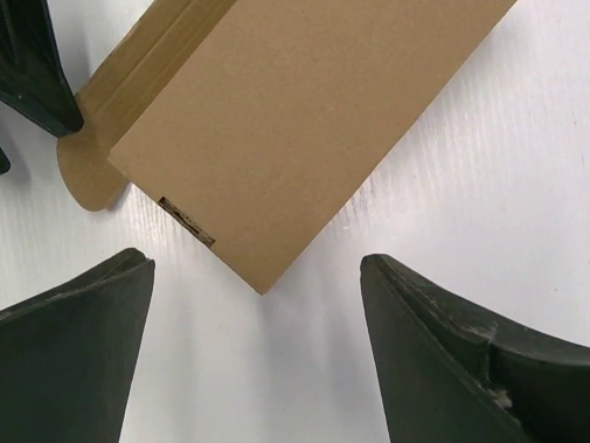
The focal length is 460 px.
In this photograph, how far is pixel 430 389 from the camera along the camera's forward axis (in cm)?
9.3

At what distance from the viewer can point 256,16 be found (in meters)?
0.189

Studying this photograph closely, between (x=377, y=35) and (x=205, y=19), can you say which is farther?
(x=205, y=19)

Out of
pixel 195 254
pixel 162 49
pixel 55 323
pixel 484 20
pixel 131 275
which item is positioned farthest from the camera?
pixel 195 254

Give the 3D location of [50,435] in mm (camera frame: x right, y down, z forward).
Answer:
(-43, 38, 78)

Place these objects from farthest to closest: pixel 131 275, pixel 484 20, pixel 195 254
1. pixel 195 254
2. pixel 484 20
3. pixel 131 275

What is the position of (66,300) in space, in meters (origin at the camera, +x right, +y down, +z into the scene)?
(-0.048, 0.017, 0.093)

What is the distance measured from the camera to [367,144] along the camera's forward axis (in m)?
0.193

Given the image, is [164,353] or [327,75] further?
[164,353]

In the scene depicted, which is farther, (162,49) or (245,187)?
(162,49)

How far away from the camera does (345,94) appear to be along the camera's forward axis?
0.191 meters

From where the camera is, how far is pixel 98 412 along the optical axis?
10.2 cm

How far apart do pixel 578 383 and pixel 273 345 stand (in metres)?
0.210

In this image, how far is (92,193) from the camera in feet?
0.747

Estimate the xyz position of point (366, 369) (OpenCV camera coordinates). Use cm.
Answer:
(3.8, 8.0, 25.1)

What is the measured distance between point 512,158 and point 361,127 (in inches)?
3.98

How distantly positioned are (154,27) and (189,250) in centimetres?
11.6

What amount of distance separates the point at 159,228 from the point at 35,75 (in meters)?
0.099

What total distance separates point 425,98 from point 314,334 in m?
0.133

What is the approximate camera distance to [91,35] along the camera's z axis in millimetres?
241

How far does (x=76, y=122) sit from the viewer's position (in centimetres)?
19.7

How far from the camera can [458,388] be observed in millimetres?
80
